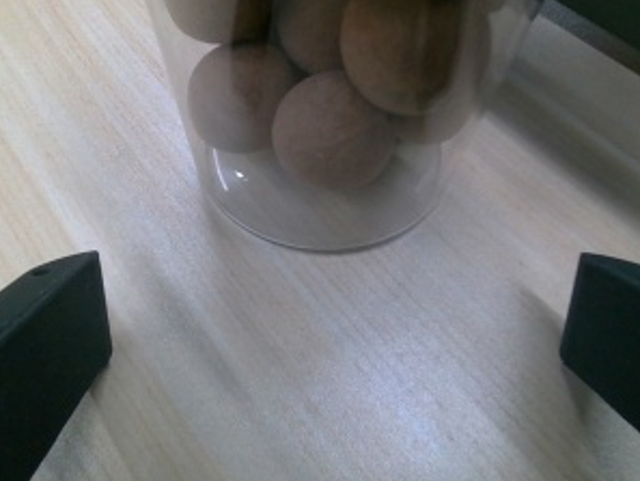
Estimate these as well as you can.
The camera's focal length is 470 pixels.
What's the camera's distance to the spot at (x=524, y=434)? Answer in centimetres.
12.0 centimetres, roughly.
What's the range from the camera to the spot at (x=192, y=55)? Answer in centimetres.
9.2 centimetres or so.
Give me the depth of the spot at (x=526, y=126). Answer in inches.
6.5 inches from the camera.
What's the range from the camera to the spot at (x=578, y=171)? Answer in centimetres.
15.6 centimetres from the camera.
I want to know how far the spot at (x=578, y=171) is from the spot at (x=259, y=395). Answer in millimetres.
My estimate is 123 millimetres.
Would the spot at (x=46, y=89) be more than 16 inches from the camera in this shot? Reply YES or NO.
NO.
